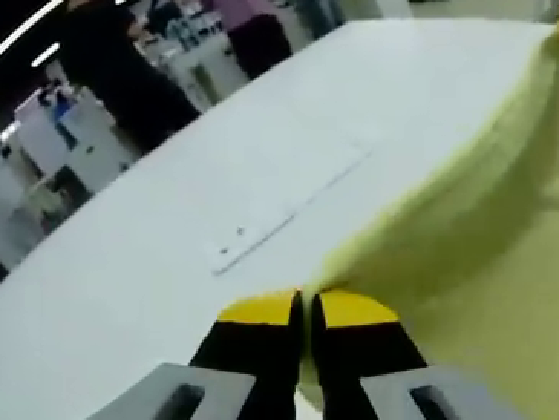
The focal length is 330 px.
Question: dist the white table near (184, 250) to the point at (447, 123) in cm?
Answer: distance from the white table near (184, 250) to the point at (447, 123) is roughly 40.9 centimeters

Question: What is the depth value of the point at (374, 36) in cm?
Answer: Relative to the camera, the point at (374, 36) sits at a depth of 74.4 centimeters.

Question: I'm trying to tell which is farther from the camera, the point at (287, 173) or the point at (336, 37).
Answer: Of the point at (287, 173) and the point at (336, 37), the more remote from the camera is the point at (336, 37).

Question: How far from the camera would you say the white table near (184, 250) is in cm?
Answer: From where the picture was taken, the white table near (184, 250) is about 46.2 centimeters away.

